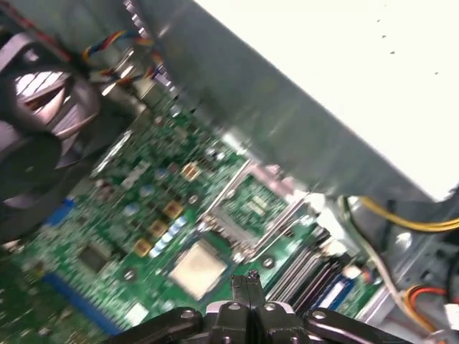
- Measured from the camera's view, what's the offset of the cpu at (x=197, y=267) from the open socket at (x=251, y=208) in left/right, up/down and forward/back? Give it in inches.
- 1.6 in left; 1.7 in down; 0.4 in back.
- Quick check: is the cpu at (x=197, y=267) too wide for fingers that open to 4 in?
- No.
